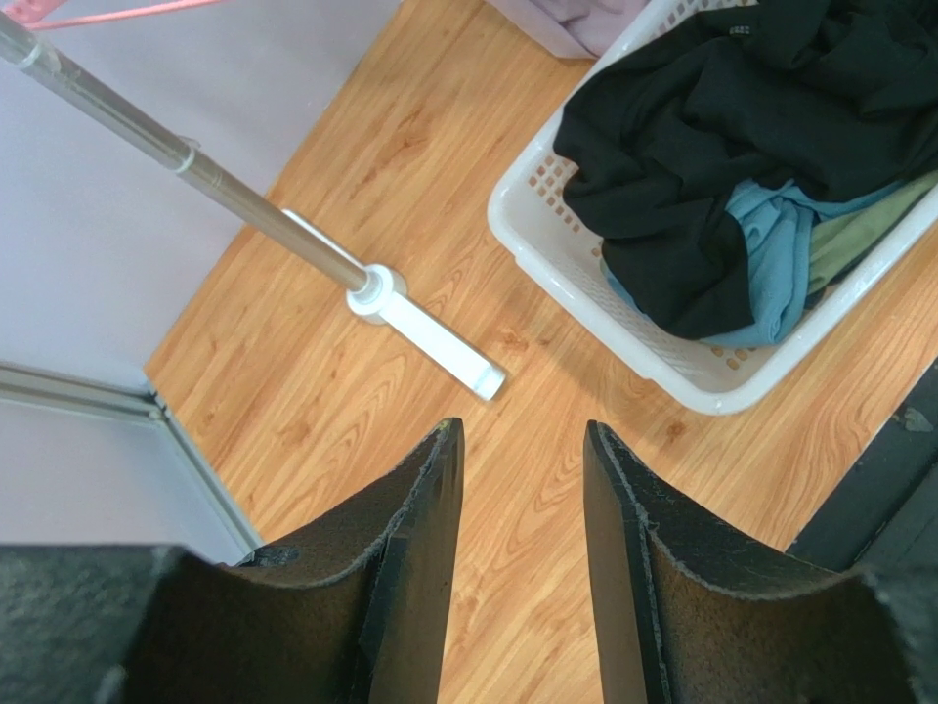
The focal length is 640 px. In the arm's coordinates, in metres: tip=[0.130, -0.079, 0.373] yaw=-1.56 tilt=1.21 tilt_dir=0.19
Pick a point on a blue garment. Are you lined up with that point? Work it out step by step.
Blue garment: at (780, 213)
Where the gripper would land if lowered straight down: (738, 516)
Gap right in the image ~ 0.055 m
Gap up in the image ~ 0.189 m
Image right, in the arm's axes = (cos(yaw), sin(yaw)) = (cos(-1.56), sin(-1.56)) = (0.011, -1.000)
Image up, in the arm's axes = (-sin(yaw), cos(yaw)) = (1.000, 0.011)
Move = gap right * image right + gap up * image up = 0.055 * (0.011, -1.000) + 0.189 * (1.000, 0.011) = (0.190, -0.053) m
Target = tip + move = (0.130, -0.079) + (0.190, -0.053) = (0.320, -0.132) m
Distance to move = sqrt(0.190**2 + (-0.053)**2) = 0.197 m
Lined up (within 0.02 m)? 0.197 >= 0.02, so no
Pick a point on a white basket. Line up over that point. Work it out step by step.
White basket: at (719, 379)
Where the gripper would land if lowered straight down: (738, 516)
Gap right in the image ~ 0.005 m (measured parallel to the ground, though from here the point appears left of the landing spot)
Gap up in the image ~ 0.084 m
Image right, in the arm's axes = (cos(yaw), sin(yaw)) = (cos(-1.56), sin(-1.56)) = (0.011, -1.000)
Image up, in the arm's axes = (-sin(yaw), cos(yaw)) = (1.000, 0.011)
Move = gap right * image right + gap up * image up = 0.005 * (0.011, -1.000) + 0.084 * (1.000, 0.011) = (0.084, -0.004) m
Target = tip + move = (0.130, -0.079) + (0.084, -0.004) = (0.214, -0.083) m
Distance to move = sqrt(0.084**2 + (-0.004)**2) = 0.084 m
Lined up to begin with (within 0.02 m)? 0.084 >= 0.02, so no
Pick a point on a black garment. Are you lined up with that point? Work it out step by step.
Black garment: at (836, 94)
Where the gripper would land if lowered straight down: (738, 516)
Gap right in the image ~ 0.094 m
Gap up in the image ~ 0.231 m
Image right, in the arm's axes = (cos(yaw), sin(yaw)) = (cos(-1.56), sin(-1.56)) = (0.011, -1.000)
Image up, in the arm's axes = (-sin(yaw), cos(yaw)) = (1.000, 0.011)
Move = gap right * image right + gap up * image up = 0.094 * (0.011, -1.000) + 0.231 * (1.000, 0.011) = (0.232, -0.091) m
Target = tip + move = (0.130, -0.079) + (0.232, -0.091) = (0.362, -0.170) m
Distance to move = sqrt(0.232**2 + (-0.091)**2) = 0.249 m
Lined up (within 0.02 m)? 0.249 >= 0.02, so no
